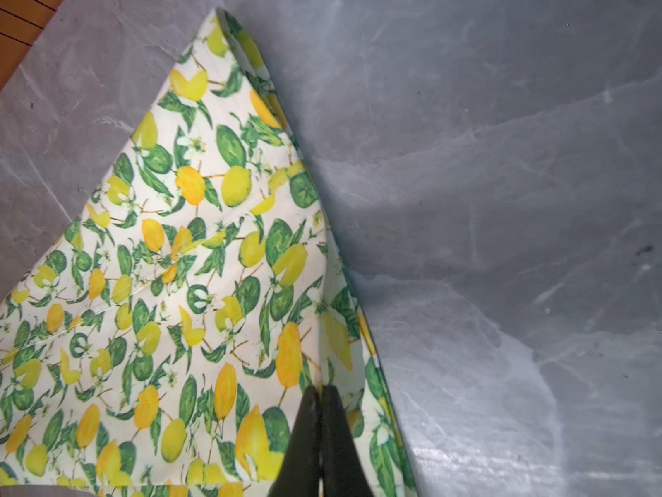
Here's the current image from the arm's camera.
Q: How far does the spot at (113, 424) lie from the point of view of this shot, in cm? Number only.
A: 22
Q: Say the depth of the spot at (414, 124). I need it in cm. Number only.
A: 13
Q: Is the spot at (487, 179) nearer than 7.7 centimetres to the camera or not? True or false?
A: False
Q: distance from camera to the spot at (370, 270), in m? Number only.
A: 0.14
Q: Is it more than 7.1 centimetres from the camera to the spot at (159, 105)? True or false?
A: True
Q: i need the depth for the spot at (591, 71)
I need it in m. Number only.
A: 0.10
